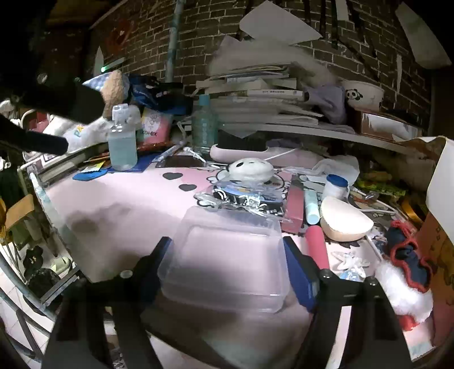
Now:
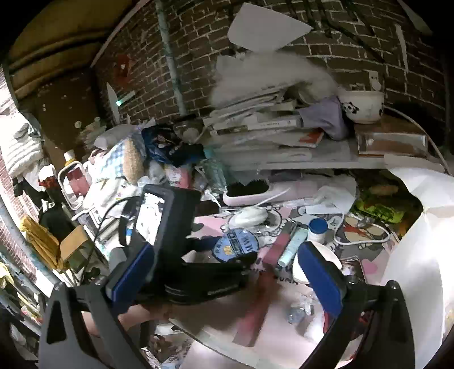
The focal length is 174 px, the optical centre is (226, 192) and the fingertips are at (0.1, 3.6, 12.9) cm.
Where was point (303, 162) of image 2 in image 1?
[307, 128]
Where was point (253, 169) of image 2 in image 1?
[248, 129]
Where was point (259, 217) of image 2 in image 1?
[265, 171]
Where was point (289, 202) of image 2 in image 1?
[288, 167]
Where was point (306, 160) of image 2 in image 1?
[311, 126]
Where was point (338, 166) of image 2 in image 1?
[343, 137]
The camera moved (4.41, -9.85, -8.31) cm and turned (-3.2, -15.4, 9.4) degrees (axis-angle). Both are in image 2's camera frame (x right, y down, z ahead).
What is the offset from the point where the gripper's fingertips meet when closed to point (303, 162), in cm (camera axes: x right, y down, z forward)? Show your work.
In image 1: (307, 128)
Lens distortion: too large to triangulate
Depth ~ 29.5 cm
Right of the camera ~ 14.1 cm
Down from the camera ~ -5.5 cm
Offset = (right, down, depth) - fingertips = (14.1, -5.5, 29.5) - (0.1, 3.6, 12.9) = (14.0, -9.1, 16.6) cm
Between the fingers? no
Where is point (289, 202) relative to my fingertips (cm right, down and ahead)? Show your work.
In image 1: (288, 167)
Lens distortion: small
With the camera's turn undone = (288, 167) rotated by (3.2, 15.4, -9.4) degrees = (342, 137)
Parallax in y = 137 - 202 = -65 px
Pixels from centre = 137 - 192 = -55 px
Depth = (focal length * move down - pixels from centre * move ahead) / parallax = (174 * (-9.85) - (-55) * (-8.31)) / (-65) = (-1713.9 - 457.05) / (-65) = -2170.95 / (-65) = 33.4 cm
Right of the camera ~ 12.6 cm
Down from the camera ~ 2.0 cm
Offset = (right, down, depth) - fingertips = (12.6, 2.0, 33.4) - (0.1, 3.6, 12.9) = (12.5, -1.6, 20.5) cm
Between the fingers? no
